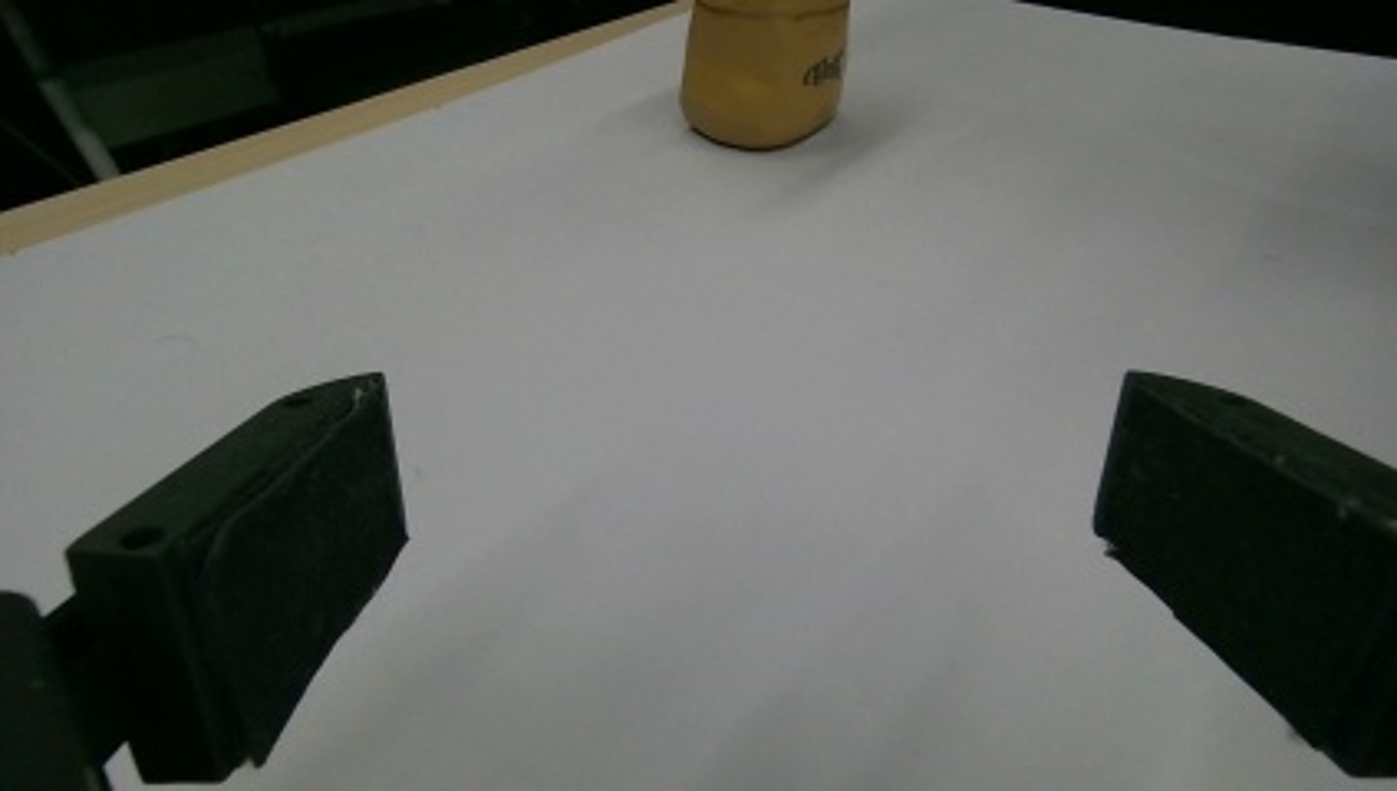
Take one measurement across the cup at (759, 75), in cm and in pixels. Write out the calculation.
Physical size: about 7.5 cm
Edge pixels: (683, 75), (841, 75)
Apparent size = 841 - 683 = 158 px
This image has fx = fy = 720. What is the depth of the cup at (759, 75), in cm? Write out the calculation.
Depth = focal length * physical size / apparent size = 720 * 7.5 / 158 = 34.2 cm
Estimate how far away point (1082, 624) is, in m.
0.16
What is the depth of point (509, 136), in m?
0.36
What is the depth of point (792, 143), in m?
0.35
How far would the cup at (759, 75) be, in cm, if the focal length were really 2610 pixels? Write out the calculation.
Depth = focal length * physical size / apparent size = 2610 * 7.5 / 158 = 123.9 cm
